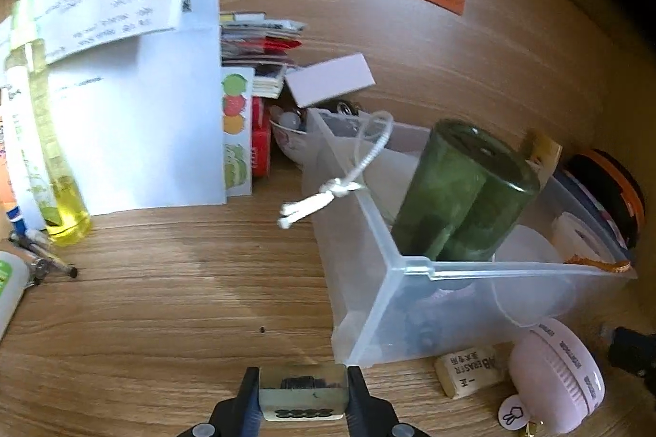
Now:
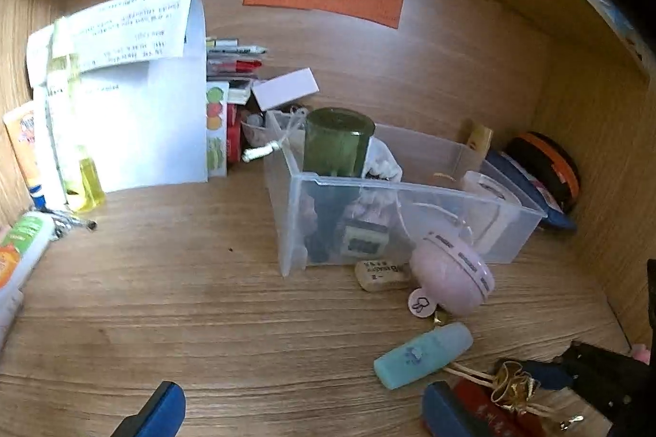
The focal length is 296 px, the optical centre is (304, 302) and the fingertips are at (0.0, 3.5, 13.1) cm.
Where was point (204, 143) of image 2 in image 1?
[221, 152]
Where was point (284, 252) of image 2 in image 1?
[344, 342]
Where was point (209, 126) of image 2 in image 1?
[226, 128]
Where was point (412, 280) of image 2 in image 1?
[507, 382]
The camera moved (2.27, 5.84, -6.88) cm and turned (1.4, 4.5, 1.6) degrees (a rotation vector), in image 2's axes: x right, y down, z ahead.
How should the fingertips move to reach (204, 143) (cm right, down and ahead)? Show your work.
In image 1: (221, 152)
Lens distortion: too large to triangulate
Depth by eye ≈ 25.9 cm
Right of the camera ≈ -10.3 cm
Down from the camera ≈ -16.3 cm
Offset = (right, down, depth) - fingertips = (-10.3, -16.3, 25.9) - (0.0, 3.5, 13.1) = (-10.3, -19.8, 12.8) cm
Is that point where the fingertips would close? no
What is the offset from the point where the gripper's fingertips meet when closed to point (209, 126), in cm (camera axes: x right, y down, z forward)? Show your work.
In image 1: (226, 128)
Lens distortion: too large to triangulate
Depth by eye ≈ 25.4 cm
Right of the camera ≈ -9.8 cm
Down from the camera ≈ -18.2 cm
Offset = (right, down, depth) - fingertips = (-9.8, -18.2, 25.4) - (0.0, 3.5, 13.1) = (-9.8, -21.7, 12.3) cm
Is that point where the fingertips would close? no
